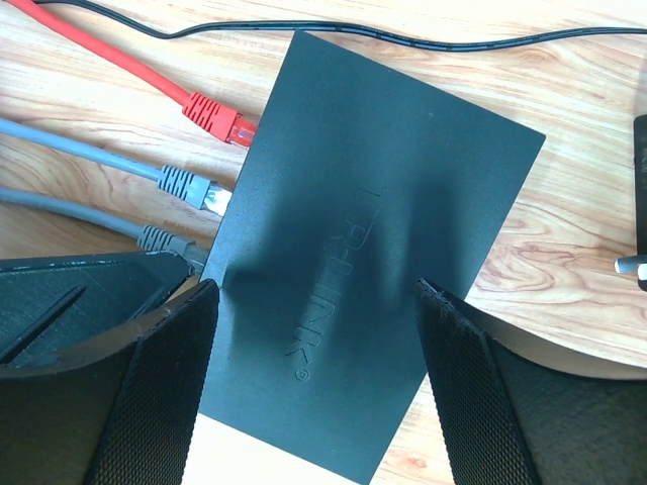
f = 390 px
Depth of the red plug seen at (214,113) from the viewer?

About 15.7cm.

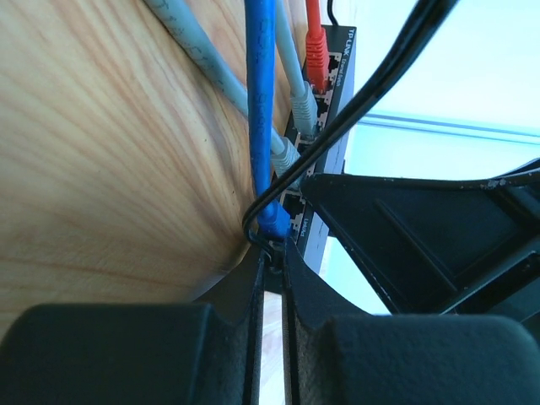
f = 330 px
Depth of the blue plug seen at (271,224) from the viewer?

About 13.4cm.

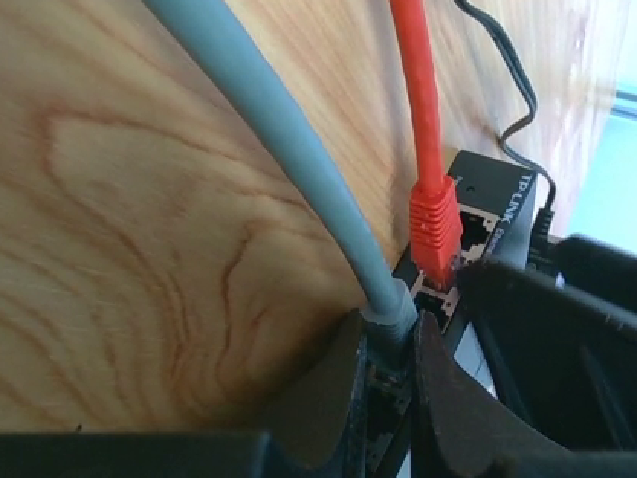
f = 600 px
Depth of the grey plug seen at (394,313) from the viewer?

About 12.9cm.

